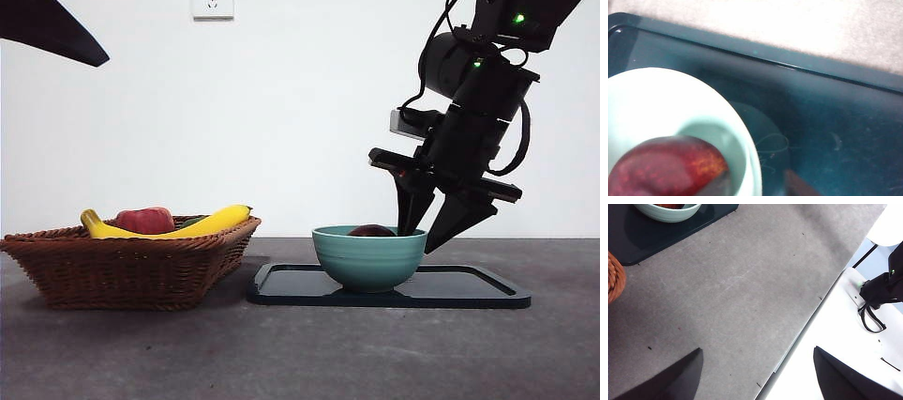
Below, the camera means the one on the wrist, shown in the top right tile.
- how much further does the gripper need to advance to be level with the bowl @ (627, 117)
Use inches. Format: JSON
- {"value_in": 1.2}
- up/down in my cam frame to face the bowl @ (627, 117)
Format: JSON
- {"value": "up"}
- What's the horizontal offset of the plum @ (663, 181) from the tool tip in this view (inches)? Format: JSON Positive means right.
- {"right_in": -1.7}
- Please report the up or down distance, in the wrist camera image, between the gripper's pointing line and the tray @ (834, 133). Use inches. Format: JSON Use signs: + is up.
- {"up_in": 0.4}
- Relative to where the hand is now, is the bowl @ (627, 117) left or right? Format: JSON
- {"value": "left"}
